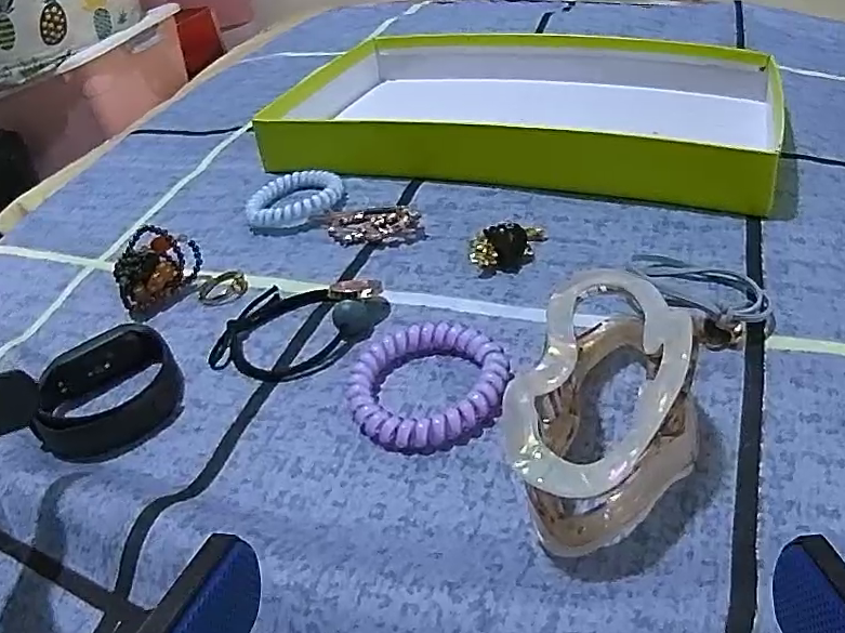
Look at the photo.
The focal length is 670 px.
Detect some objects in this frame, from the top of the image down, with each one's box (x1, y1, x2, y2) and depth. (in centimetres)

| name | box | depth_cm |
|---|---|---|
| light blue spiral hair tie | [246, 170, 346, 232] | 32.6 |
| clear plastic hair claw | [501, 268, 698, 557] | 15.5 |
| gold ring | [198, 271, 249, 306] | 27.3 |
| black hair tie | [209, 280, 388, 383] | 23.8 |
| purple spiral hair tie | [347, 321, 512, 453] | 19.8 |
| black wristband | [31, 324, 184, 461] | 22.7 |

